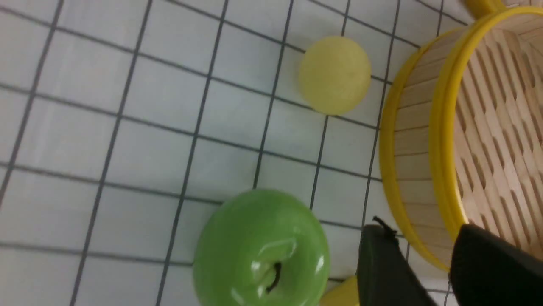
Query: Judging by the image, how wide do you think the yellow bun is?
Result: 0.056 m
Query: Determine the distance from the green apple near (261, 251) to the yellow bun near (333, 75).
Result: 0.141 m
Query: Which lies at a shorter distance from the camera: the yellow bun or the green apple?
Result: the green apple
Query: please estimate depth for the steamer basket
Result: 0.257 m
